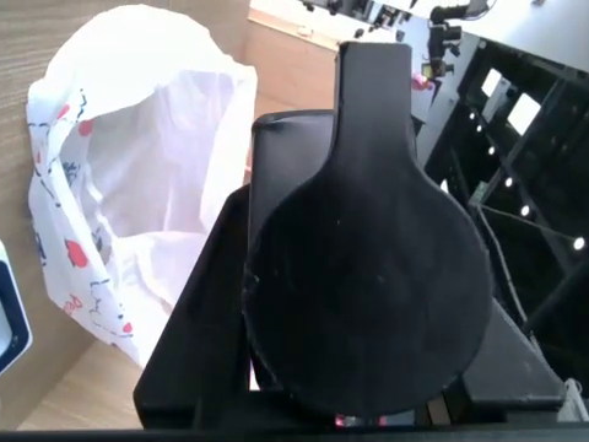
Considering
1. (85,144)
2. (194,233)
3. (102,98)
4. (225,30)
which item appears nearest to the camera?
(102,98)

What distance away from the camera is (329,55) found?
73.7cm

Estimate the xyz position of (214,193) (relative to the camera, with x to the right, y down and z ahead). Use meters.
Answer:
(-0.086, -0.030, 0.427)

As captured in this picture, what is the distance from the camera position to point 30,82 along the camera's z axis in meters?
0.30

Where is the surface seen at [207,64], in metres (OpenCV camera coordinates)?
(-0.085, -0.154, 0.389)

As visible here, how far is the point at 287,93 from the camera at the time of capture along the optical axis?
2.553 feet

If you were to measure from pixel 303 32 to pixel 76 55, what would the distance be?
516mm

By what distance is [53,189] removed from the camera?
0.950 feet

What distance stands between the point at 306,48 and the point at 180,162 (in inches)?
14.70

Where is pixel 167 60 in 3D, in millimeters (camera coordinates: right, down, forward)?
(-113, -142, 350)

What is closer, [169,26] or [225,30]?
[169,26]

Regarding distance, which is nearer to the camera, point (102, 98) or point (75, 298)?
point (102, 98)

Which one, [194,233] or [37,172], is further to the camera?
[194,233]

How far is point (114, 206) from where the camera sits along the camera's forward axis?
479mm

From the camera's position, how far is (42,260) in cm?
37.5

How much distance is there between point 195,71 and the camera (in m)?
0.41

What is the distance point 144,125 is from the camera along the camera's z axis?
1.566ft

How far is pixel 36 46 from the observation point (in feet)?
0.96

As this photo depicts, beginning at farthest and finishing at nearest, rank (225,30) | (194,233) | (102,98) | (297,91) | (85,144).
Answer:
(297,91)
(225,30)
(194,233)
(85,144)
(102,98)

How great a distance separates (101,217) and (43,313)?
122mm

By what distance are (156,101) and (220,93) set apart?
9.2cm

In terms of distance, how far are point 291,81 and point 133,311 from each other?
1.698ft

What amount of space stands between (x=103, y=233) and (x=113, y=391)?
9.02 inches
